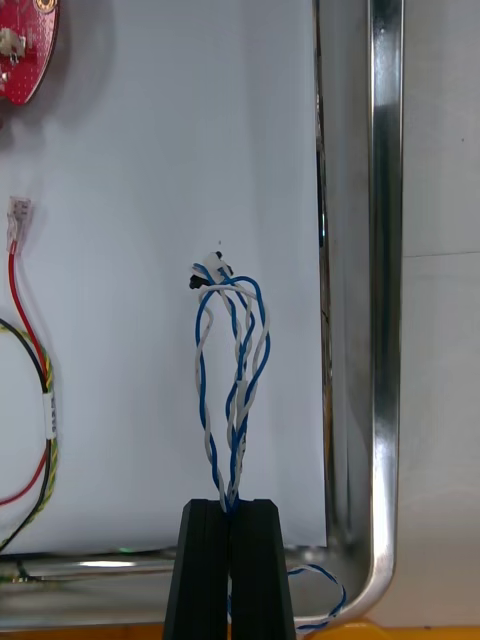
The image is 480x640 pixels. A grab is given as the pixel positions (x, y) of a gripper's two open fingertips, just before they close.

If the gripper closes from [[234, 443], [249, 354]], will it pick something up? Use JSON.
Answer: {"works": true}

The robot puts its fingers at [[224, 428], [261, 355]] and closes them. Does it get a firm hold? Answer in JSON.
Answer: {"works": false, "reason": "slips"}

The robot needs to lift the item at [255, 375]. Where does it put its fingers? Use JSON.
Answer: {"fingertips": [[187, 363], [300, 421]]}

